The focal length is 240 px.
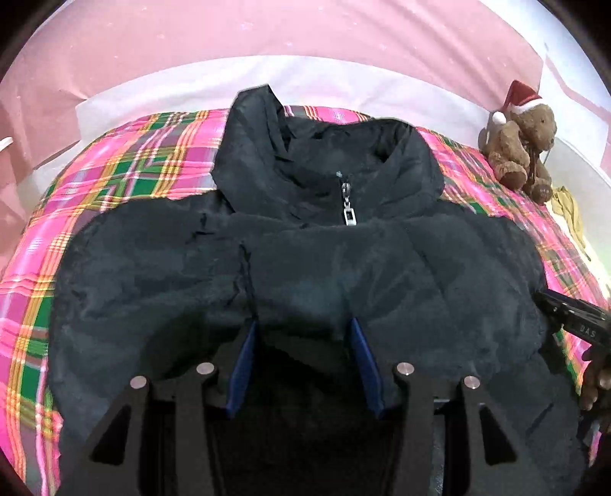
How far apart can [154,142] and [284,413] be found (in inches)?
18.34

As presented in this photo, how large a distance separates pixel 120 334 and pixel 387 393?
128 millimetres

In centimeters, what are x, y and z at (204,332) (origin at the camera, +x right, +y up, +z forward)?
(-4.9, -3.5, 10.7)

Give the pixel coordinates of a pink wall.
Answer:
(267, 30)

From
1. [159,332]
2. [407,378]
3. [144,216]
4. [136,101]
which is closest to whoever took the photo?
[407,378]

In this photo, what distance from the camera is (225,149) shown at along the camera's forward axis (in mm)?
220

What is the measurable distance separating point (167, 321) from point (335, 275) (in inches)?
3.73

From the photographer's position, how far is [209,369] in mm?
73

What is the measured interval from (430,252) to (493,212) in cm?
37.4

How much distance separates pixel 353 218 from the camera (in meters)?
0.206

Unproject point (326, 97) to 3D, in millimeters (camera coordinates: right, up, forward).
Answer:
(66, 446, 520)

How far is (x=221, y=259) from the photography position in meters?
0.134

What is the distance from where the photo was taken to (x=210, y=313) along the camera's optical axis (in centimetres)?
11.4

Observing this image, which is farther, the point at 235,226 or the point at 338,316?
the point at 235,226

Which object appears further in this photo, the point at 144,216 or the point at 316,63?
the point at 316,63

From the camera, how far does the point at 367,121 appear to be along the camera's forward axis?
1.003 ft

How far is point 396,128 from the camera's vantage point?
0.272 m

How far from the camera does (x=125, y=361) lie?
0.086m
